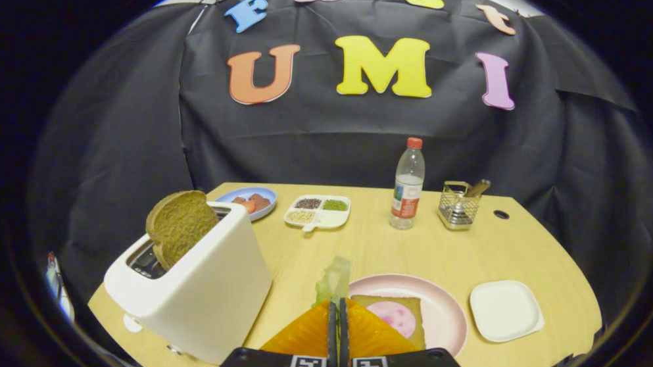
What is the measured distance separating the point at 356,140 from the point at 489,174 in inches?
23.84

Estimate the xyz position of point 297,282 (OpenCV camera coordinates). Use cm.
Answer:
(-5.3, 18.9, 31.9)

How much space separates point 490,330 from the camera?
0.16 meters

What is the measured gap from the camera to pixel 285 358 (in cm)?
5.3

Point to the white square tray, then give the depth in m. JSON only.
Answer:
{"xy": [506, 310], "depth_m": 0.182}

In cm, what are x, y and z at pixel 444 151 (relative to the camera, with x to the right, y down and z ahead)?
(46.3, -16.0, 74.7)

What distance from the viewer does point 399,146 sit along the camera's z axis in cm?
78.0

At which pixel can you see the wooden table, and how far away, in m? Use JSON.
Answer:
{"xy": [381, 243], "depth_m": 0.422}

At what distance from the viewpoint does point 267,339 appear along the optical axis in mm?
203

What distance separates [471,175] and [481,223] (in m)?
0.37

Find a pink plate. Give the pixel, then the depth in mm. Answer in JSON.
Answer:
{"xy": [443, 308], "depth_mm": 218}

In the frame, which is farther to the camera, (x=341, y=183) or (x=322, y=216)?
(x=341, y=183)

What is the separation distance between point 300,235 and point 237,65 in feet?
2.83

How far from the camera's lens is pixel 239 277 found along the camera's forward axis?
22.1cm

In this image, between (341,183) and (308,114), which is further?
(341,183)

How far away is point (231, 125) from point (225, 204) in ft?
2.31

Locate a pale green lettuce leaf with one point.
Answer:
[333, 280]

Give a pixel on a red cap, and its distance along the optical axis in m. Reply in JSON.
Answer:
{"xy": [415, 144], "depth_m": 0.407}

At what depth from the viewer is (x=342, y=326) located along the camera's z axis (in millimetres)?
89

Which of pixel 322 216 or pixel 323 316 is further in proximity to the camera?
pixel 322 216

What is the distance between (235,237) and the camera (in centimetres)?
22.8

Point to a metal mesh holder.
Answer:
[459, 205]

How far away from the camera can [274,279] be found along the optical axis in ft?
1.07
